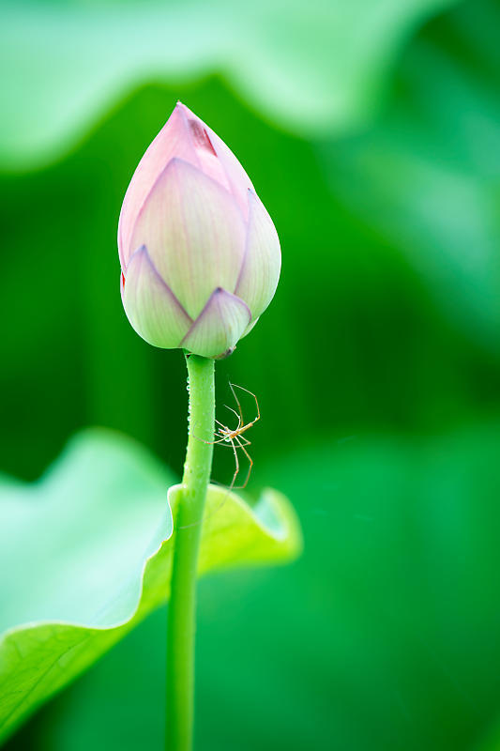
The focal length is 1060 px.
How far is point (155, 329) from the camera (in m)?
0.383
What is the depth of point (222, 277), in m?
0.378
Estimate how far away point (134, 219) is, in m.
0.380
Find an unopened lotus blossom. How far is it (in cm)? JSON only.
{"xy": [195, 243], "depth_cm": 37.1}
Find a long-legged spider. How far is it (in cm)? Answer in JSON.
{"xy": [236, 435], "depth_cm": 48.0}
